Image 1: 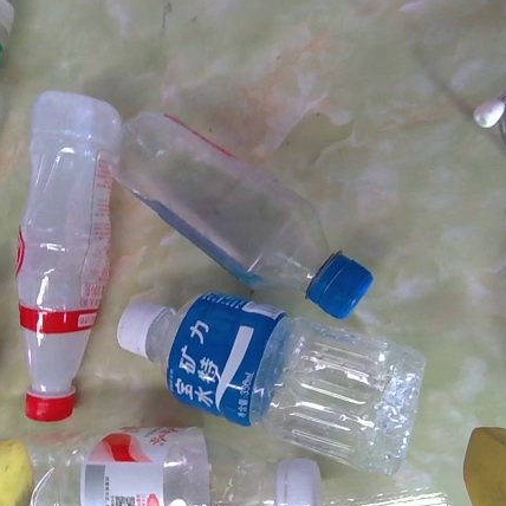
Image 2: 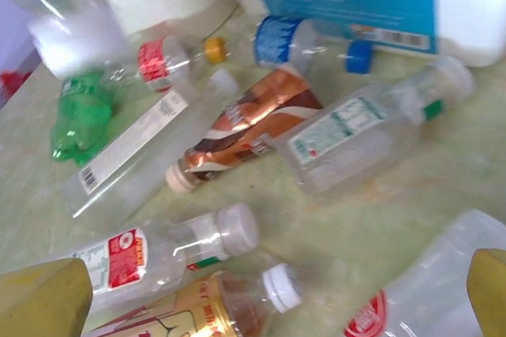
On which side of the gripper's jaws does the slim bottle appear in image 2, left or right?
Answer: right
